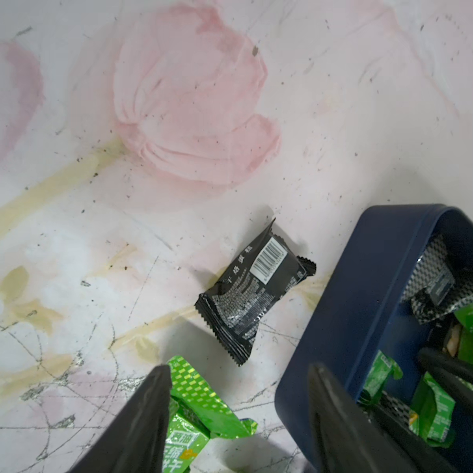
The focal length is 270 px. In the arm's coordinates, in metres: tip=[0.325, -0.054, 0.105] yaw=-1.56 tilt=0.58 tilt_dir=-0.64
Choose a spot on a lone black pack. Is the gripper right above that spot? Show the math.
Lone black pack: pixel (255, 282)
Where the gripper would land: (191, 309)
Offset right in the image ~ 0.035 m
Offset up in the image ~ 0.020 m
Image right, in the arm's axes = (cos(yaw), sin(yaw)) = (cos(-1.56), sin(-1.56)) = (0.011, -1.000)
Image up, in the arm's axes = (-sin(yaw), cos(yaw)) = (1.000, 0.011)
Move = offset right * image right + offset up * image up = 0.035 * (0.011, -1.000) + 0.020 * (1.000, 0.011) = (0.020, -0.035) m
Goal = tip + move = (0.325, -0.054) + (0.020, -0.035) = (0.345, -0.089) m
Length of the move = sqrt(0.020**2 + (-0.035)**2) = 0.040 m
Lined up (within 0.02 m)? 0.040 >= 0.02, so no
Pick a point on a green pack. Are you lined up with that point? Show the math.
Green pack: pixel (193, 410)
Where the gripper would land: (191, 309)
Offset right in the image ~ -0.003 m
Offset up in the image ~ -0.052 m
Image right, in the arm's axes = (cos(yaw), sin(yaw)) = (cos(-1.56), sin(-1.56)) = (0.011, -1.000)
Image up, in the arm's axes = (-sin(yaw), cos(yaw)) = (1.000, 0.011)
Move = offset right * image right + offset up * image up = -0.003 * (0.011, -1.000) + (-0.052) * (1.000, 0.011) = (-0.052, 0.002) m
Goal = tip + move = (0.325, -0.054) + (-0.052, 0.002) = (0.273, -0.052) m
Length of the move = sqrt((-0.052)**2 + 0.002**2) = 0.052 m
Lined up (within 0.02 m)? 0.052 >= 0.02, so no
